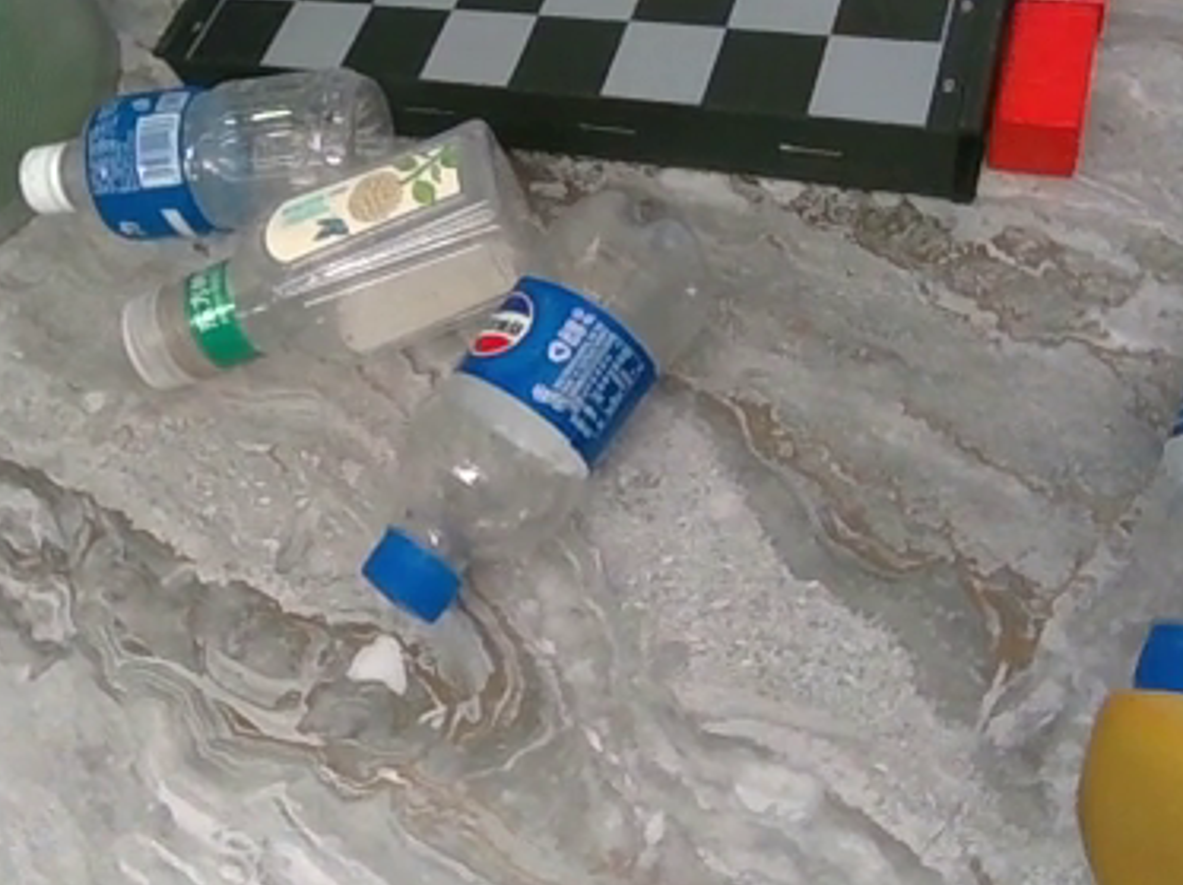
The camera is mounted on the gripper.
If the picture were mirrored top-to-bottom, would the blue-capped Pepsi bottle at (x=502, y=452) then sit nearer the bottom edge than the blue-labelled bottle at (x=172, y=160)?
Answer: No.
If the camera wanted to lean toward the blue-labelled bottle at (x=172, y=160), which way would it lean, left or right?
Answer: Left.
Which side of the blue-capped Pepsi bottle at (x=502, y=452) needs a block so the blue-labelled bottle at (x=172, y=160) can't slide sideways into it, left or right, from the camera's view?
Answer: Left.
